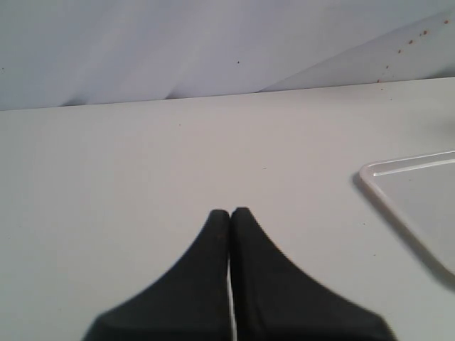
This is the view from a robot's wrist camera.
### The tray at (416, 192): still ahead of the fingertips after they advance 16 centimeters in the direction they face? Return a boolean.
True

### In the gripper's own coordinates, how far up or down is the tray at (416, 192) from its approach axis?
Down by 11.8 centimeters

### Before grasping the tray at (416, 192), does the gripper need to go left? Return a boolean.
False

